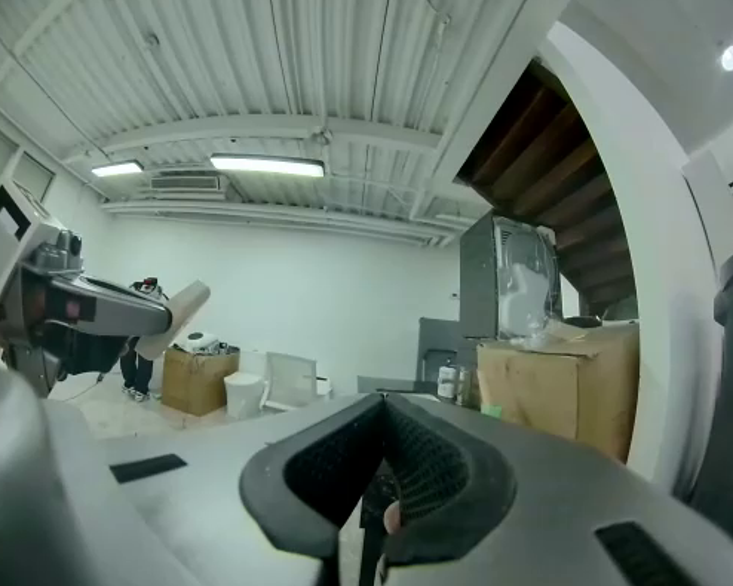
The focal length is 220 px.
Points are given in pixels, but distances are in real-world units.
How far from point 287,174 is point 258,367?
94.49 inches

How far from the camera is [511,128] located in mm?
1235

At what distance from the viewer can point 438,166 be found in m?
1.797

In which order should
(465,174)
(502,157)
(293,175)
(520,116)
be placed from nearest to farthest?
(520,116) → (502,157) → (465,174) → (293,175)

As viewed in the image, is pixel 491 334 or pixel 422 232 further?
pixel 422 232

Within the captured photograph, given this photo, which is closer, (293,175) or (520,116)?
(520,116)

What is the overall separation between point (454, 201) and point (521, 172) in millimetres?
1041

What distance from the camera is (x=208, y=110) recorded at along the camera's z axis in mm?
1566

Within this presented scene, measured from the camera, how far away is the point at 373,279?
3.094 meters

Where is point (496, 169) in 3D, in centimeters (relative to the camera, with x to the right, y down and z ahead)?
(116.1, -112.0, 167.3)

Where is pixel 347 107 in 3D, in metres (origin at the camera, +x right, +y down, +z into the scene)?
(-0.182, -1.552, 1.555)

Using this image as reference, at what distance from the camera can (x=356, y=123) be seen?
5.412 feet

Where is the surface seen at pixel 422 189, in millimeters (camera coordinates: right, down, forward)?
(556, -1060, 2102)

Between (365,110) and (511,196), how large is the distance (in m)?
1.535

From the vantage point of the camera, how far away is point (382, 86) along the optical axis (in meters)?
1.335

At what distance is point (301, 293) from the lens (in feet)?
9.923

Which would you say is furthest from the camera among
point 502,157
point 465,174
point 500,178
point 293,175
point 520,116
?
point 293,175

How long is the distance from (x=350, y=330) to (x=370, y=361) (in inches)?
19.16

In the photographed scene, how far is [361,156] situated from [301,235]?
147.4 cm

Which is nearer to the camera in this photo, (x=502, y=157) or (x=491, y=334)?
(x=491, y=334)

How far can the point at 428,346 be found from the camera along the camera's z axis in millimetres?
2752

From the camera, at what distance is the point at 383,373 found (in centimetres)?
288.5

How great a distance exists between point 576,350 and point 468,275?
3.860 feet
